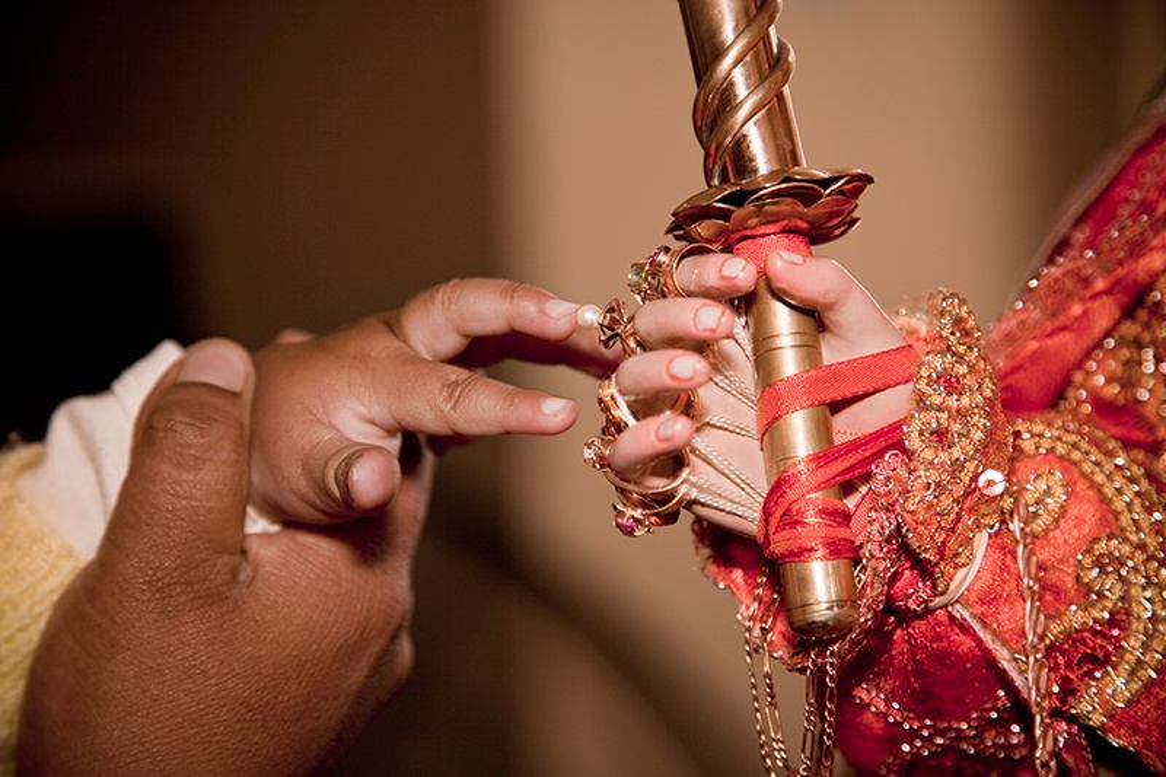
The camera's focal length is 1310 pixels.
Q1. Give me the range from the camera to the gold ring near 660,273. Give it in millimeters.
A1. 267

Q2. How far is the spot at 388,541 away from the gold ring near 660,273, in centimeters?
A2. 12

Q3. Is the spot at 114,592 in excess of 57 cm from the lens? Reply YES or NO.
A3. NO

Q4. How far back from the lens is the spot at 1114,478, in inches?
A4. 12

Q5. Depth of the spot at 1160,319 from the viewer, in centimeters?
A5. 33

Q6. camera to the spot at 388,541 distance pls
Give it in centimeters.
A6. 35

